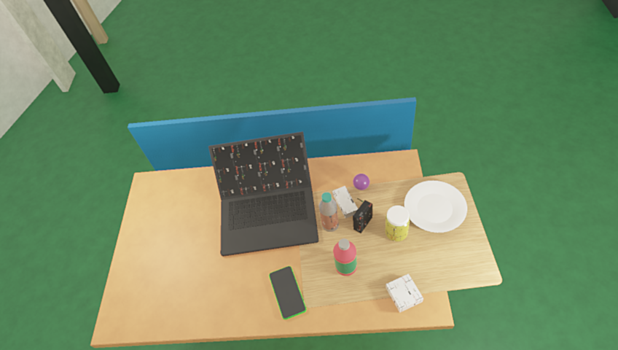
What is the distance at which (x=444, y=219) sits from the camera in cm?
143.2

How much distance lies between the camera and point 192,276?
1.416 m

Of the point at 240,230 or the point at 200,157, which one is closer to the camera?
the point at 240,230

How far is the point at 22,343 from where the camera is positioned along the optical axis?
2.085m

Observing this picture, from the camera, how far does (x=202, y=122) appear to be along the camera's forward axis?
1675mm

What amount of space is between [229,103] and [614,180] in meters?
2.186

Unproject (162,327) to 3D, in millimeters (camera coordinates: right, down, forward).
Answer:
(-434, 449, 1331)

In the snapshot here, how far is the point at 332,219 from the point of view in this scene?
139.5 cm

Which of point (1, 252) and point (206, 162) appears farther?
point (1, 252)

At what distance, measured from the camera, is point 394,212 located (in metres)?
1.343

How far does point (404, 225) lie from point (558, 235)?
1189mm

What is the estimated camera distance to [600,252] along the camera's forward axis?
6.695 ft

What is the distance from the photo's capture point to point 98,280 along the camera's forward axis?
2234 millimetres

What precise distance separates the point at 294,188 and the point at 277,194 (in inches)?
2.40

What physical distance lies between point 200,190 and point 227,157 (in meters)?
0.191

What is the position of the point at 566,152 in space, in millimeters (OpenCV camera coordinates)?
(1362, -121, 2379)

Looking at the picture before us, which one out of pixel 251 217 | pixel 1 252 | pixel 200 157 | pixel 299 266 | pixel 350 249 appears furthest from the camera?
pixel 1 252
